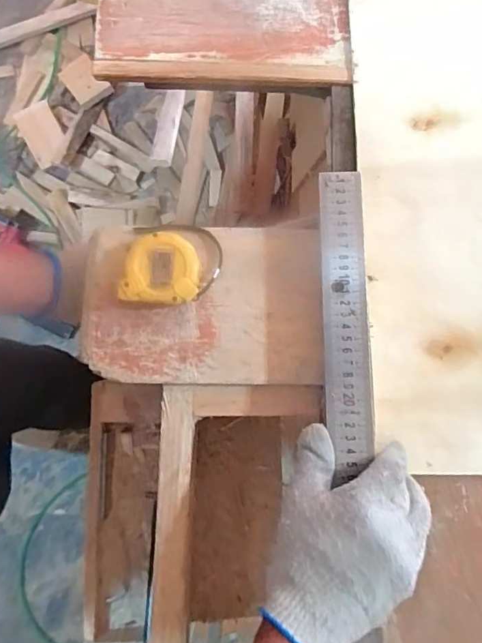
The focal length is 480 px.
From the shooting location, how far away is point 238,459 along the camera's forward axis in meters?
0.590

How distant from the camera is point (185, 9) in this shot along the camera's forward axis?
1.483 feet

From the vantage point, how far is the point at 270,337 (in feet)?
1.486

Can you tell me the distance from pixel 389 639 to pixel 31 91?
142.3 centimetres

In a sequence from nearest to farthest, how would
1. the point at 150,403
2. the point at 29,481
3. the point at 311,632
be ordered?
the point at 311,632 → the point at 150,403 → the point at 29,481

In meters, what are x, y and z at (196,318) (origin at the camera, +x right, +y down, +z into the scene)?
(-0.041, -0.006, 0.451)

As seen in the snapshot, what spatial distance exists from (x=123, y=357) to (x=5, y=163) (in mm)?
1068

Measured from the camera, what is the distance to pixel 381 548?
0.352m

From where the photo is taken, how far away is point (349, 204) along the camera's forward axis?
41.1 centimetres

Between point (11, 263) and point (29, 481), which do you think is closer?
point (11, 263)

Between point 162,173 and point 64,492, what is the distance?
0.808 metres

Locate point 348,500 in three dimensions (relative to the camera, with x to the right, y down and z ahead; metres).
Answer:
(0.079, 0.125, 0.370)

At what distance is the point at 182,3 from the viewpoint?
1.487 ft

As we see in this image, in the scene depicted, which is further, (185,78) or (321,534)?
(185,78)

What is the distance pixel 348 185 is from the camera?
41.1 cm

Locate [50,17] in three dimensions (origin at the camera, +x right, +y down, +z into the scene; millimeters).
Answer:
(-545, -867, 1248)

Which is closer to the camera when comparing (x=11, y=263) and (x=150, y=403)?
(x=11, y=263)

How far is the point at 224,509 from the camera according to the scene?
587 mm

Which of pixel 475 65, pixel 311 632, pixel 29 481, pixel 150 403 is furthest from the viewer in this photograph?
pixel 29 481

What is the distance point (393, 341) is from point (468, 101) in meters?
0.249

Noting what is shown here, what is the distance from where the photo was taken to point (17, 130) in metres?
1.246

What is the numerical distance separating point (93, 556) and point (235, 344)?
31.0 cm

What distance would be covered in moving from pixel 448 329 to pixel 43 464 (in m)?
1.066
